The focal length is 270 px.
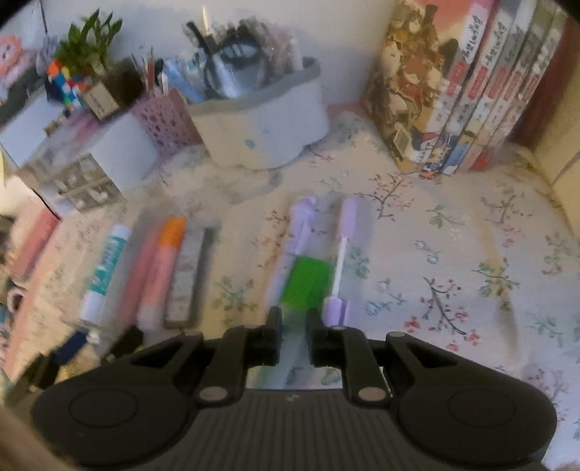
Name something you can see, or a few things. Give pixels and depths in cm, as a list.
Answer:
- green-capped highlighter (306, 279): 18.1 cm

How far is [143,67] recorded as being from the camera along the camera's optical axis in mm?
271

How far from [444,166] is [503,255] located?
0.10 meters

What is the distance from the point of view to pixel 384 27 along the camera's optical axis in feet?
0.75

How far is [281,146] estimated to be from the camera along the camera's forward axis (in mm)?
252

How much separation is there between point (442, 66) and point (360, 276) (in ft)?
0.57

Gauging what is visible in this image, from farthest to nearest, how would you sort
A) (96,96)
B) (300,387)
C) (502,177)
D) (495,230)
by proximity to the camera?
1. (96,96)
2. (502,177)
3. (495,230)
4. (300,387)

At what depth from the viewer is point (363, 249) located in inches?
7.74

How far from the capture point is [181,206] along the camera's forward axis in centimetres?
28.2

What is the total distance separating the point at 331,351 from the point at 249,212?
0.588ft

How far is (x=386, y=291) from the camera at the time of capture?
0.571 ft

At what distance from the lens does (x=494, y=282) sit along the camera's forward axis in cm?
15.3

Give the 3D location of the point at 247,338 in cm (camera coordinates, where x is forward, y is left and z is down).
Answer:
(8.6, 1.5, 2.9)

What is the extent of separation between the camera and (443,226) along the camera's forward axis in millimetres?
190

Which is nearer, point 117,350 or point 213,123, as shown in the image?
point 117,350

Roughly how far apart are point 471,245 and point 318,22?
0.30m

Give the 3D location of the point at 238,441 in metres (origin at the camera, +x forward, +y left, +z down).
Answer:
(0.042, 0.010, 0.036)

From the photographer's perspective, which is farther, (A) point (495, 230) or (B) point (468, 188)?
(B) point (468, 188)
